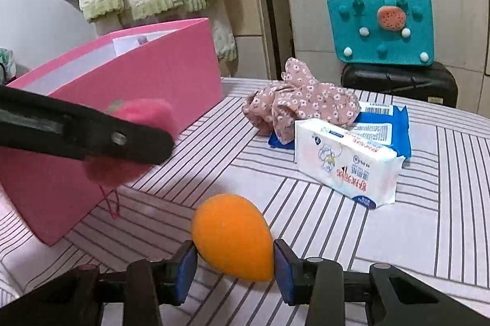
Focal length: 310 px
1. Can you tell whether the orange ball @ (231,234) is broader than 2.6 in?
A: No
B: Yes
A
2. Give me the range from the camera to the white tissue pack @ (363,169).
A: 13.6 in
B: 7.6 in
B
3. Say the depth of the cloth @ (274,106).
A: 9.7 in
B: 17.2 in
A
